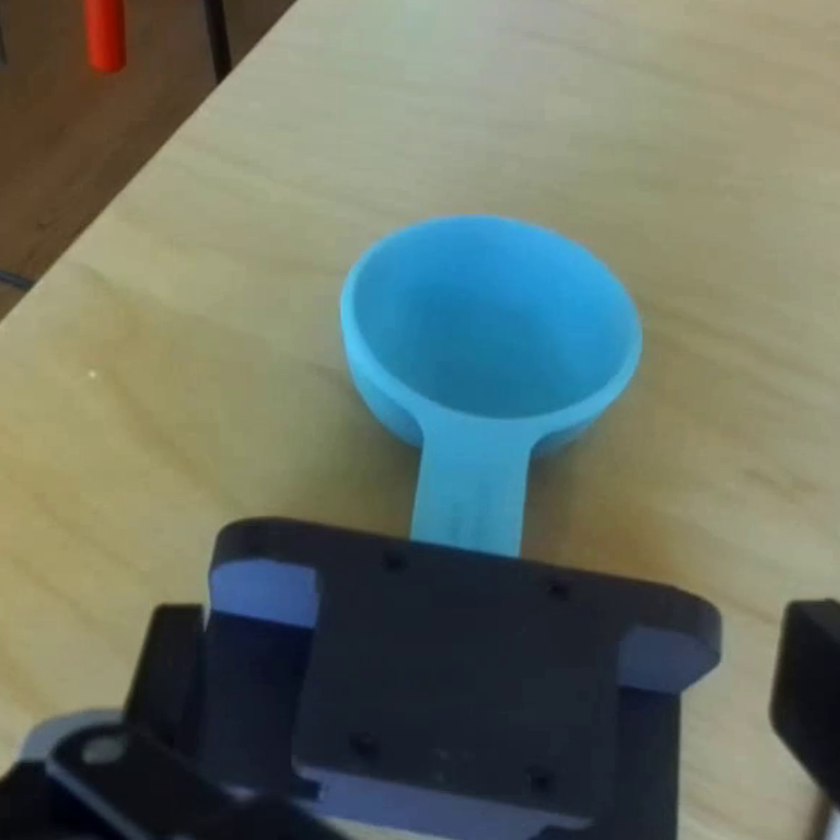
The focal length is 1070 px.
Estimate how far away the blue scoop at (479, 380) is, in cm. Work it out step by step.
True size: about 6.0 cm
Endpoints: (342, 290), (563, 435)
Apparent size = sqrt((563 - 342)^2 + (435 - 290)^2) = 264 px
Distance = focal length * true size / apparent size = 1070 * 6.0 / 264 = 24.3 cm
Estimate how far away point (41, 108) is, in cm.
147.1
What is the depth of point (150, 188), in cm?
31.6
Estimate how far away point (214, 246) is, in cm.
30.4
